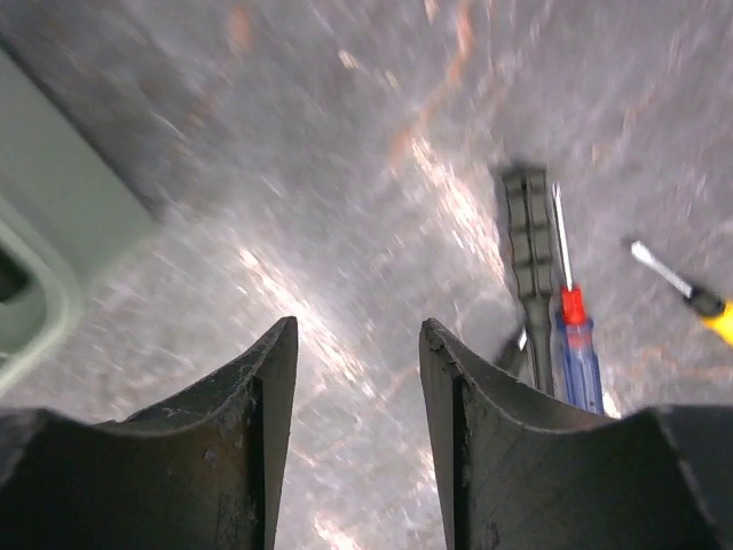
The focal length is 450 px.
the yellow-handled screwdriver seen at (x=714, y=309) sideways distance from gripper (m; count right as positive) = 0.205
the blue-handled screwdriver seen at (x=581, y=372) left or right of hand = right
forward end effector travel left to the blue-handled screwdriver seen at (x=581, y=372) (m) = 0.043
